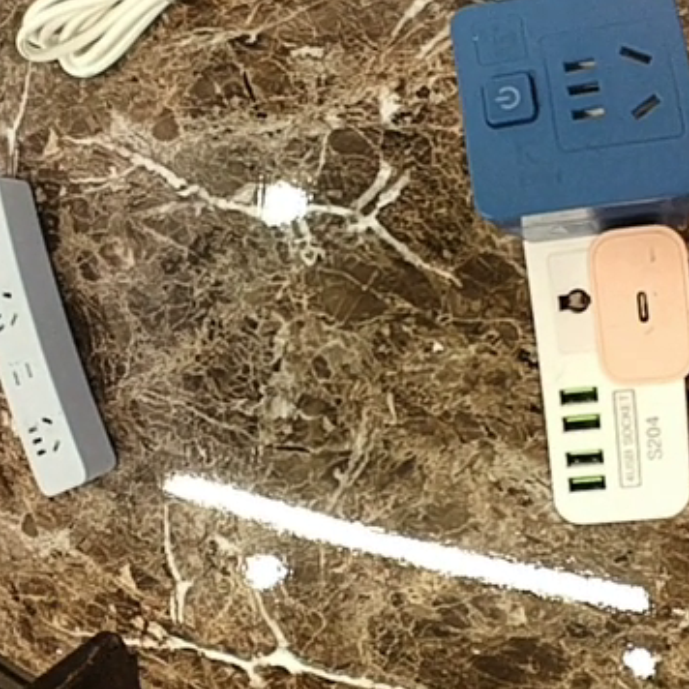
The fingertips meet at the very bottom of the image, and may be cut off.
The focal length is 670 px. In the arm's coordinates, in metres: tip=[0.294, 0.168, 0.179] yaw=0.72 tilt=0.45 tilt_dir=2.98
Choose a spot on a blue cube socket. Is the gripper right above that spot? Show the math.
Blue cube socket: at (575, 74)
Going straight down, the gripper lands at: (539, 456)
Error right in the picture ~ 0.017 m
Error up in the picture ~ 0.110 m
Picture right, in the arm's axes = (cos(yaw), sin(yaw)) = (cos(0.72), sin(0.72)) = (0.752, 0.659)
Picture up, in the arm's axes = (-sin(yaw), cos(yaw)) = (-0.659, 0.752)
Move = error right * picture right + error up * picture up = 0.017 * (0.752, 0.659) + 0.110 * (-0.659, 0.752) = (-0.060, 0.094) m
Target = tip + move = (0.294, 0.168) + (-0.060, 0.094) = (0.234, 0.262) m
Distance to move = sqrt((-0.060)**2 + 0.094**2) = 0.112 m
Lined up (within 0.02 m)? 0.112 >= 0.02, so no
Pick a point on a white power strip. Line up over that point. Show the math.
White power strip: at (59, 426)
Going straight down, the gripper lands at: (539, 456)
Error right in the picture ~ -0.235 m
Error up in the picture ~ -0.009 m, ignoring height (the point only appears above the landing spot because of the viewpoint)
Picture right, in the arm's axes = (cos(yaw), sin(yaw)) = (cos(0.72), sin(0.72)) = (0.752, 0.659)
Picture up, in the arm's axes = (-sin(yaw), cos(yaw)) = (-0.659, 0.752)
Move = error right * picture right + error up * picture up = -0.235 * (0.752, 0.659) + (-0.009) * (-0.659, 0.752) = (-0.171, -0.162) m
Target = tip + move = (0.294, 0.168) + (-0.171, -0.162) = (0.123, 0.006) m
Distance to move = sqrt((-0.171)**2 + (-0.162)**2) = 0.236 m
Lined up to begin with (within 0.02 m)? 0.236 >= 0.02, so no
